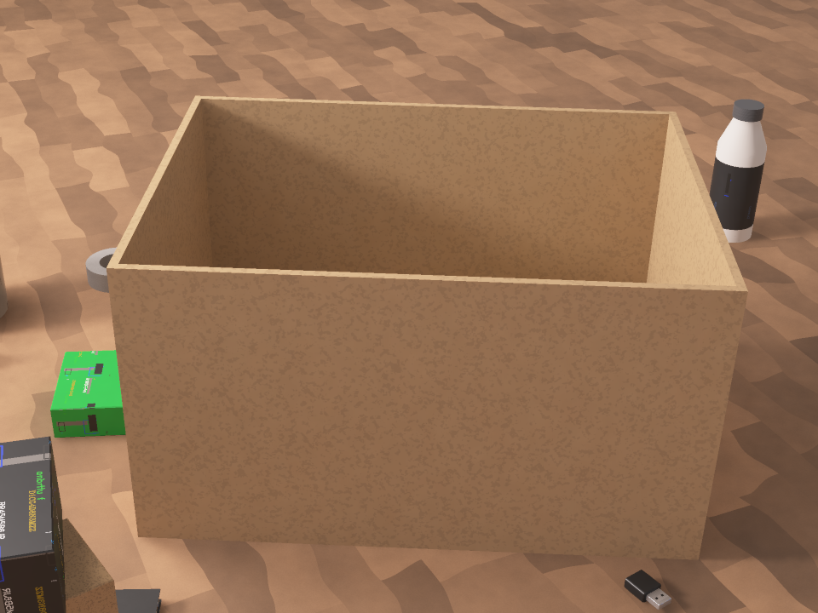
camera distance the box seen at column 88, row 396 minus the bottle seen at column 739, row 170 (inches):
-10.8
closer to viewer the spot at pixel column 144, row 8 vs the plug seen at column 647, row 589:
plug seen at column 647, row 589
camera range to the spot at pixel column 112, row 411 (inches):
38.4
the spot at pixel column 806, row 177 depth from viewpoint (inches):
57.1
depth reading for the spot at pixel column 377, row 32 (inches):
73.9
